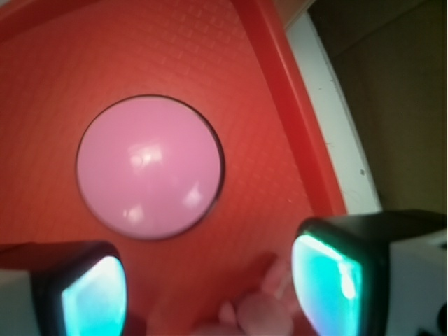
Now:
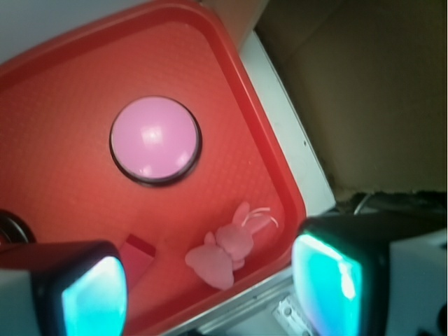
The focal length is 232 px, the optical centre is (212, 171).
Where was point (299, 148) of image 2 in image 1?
[354, 179]
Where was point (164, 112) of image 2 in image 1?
[167, 121]
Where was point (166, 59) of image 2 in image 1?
[173, 35]
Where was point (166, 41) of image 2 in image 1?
[175, 9]
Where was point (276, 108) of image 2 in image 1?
[329, 119]
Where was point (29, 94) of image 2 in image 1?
out of view
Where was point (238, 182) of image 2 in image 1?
[271, 227]
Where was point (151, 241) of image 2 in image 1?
[139, 314]
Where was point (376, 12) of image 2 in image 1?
out of view
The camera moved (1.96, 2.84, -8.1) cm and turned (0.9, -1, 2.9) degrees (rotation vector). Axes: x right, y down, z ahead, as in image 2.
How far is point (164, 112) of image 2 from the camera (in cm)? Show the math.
Match in image 1: (167, 121)
Lens distortion: small
With the camera's turn undone = (167, 121) rotated by (-0.9, 1, -2.9) degrees = (169, 127)
Disparity in y = 127 - 112 = 15 px
Pixels from centre = 127 - 171 = -44 px
Depth = (focal length * move down - pixels from centre * move ahead) / disparity = (232 * 2.84 - (-44) * (-8.1)) / 15 = (658.88 - 356.4) / 15 = 302.48 / 15 = 20.2 cm
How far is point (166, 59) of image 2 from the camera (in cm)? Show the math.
Match in image 1: (173, 35)
Lens distortion: small
With the camera's turn undone = (173, 35) rotated by (-0.9, 1, -2.9) degrees = (171, 42)
Disparity in y = 42 - 59 = -17 px
Pixels from centre = 42 - 171 = -129 px
Depth = (focal length * move down - pixels from centre * move ahead) / disparity = (232 * 2.84 - (-129) * (-8.1)) / (-17) = (658.88 - 1044.9) / (-17) = -386.02 / (-17) = 22.7 cm
